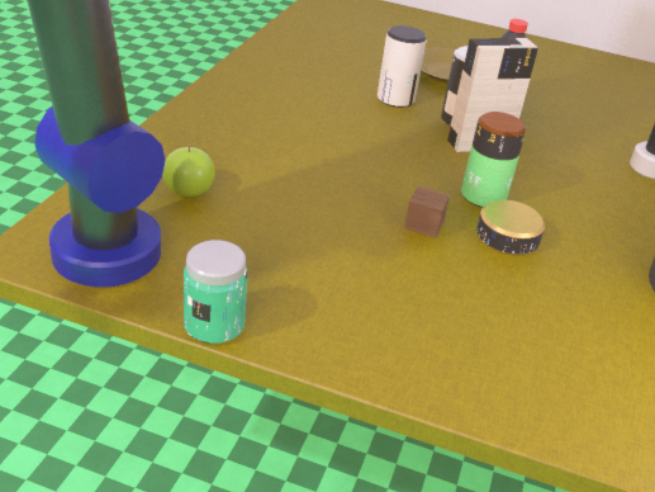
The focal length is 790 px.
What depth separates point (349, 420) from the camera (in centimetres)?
156.1

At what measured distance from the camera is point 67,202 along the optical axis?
101.2 centimetres

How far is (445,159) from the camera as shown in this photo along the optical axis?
47.37 inches

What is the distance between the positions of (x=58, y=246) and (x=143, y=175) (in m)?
0.133

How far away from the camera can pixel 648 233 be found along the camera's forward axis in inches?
43.11

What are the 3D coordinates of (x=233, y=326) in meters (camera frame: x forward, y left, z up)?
(0.828, 0.097, -0.083)

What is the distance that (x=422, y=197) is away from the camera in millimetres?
1027

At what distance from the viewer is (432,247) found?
1.015m

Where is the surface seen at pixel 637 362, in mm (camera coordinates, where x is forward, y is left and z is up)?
(882, -348, -130)

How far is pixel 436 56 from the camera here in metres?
1.496

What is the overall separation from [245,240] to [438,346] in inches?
11.00

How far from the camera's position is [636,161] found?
48.27 inches

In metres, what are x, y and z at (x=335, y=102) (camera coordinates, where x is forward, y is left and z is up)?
(1.318, -0.013, 0.241)

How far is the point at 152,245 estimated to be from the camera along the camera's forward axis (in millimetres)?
905
